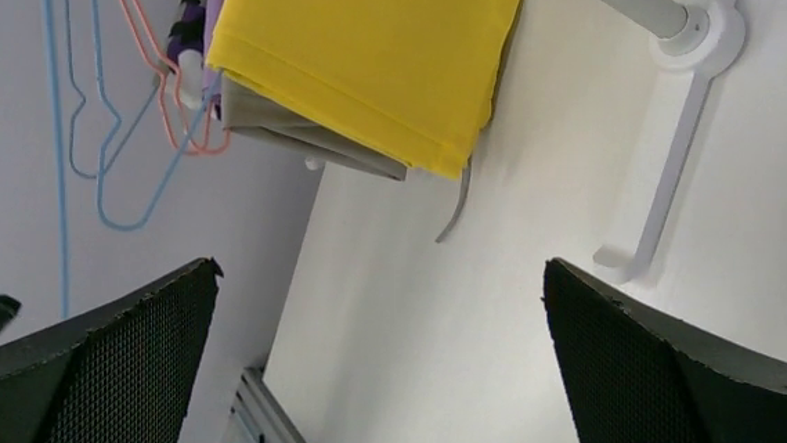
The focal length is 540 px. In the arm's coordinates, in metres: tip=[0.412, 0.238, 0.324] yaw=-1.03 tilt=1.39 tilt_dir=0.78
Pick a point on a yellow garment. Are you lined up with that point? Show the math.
Yellow garment: at (367, 17)
Spot straight below the gripper: (771, 346)
Offset right in the image: about -0.180 m
Offset up in the image: about 0.274 m
Image right, in the arm's axes = (cos(yaw), sin(yaw)) = (cos(-1.03), sin(-1.03)) = (0.515, -0.857)
Image up, in the arm's axes = (-sin(yaw), cos(yaw)) = (0.857, 0.515)
Move = offset right * image right + offset up * image up = -0.180 * (0.515, -0.857) + 0.274 * (0.857, 0.515) = (0.142, 0.295) m
Goal = tip + move = (0.412, 0.238) + (0.142, 0.295) = (0.554, 0.533) m
Distance to move = sqrt(0.142^2 + 0.295^2) = 0.327 m
Lined up (within 0.02 m)? 0.327 >= 0.02, so no
